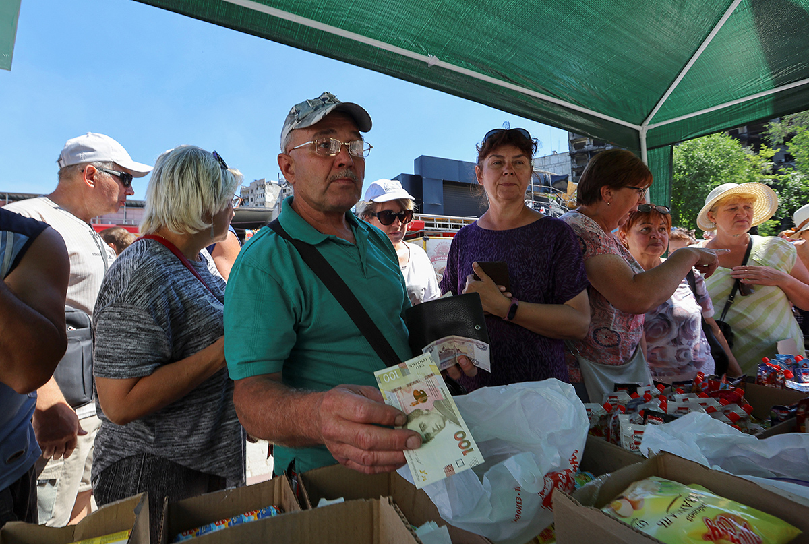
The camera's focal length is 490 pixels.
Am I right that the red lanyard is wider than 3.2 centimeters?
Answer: No
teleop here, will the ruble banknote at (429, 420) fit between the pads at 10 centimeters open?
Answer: Yes
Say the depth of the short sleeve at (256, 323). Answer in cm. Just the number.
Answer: 79.1
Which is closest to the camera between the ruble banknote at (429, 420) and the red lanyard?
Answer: ruble banknote
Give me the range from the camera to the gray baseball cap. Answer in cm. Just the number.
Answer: 94.0
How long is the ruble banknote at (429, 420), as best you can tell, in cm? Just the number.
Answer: 15.1
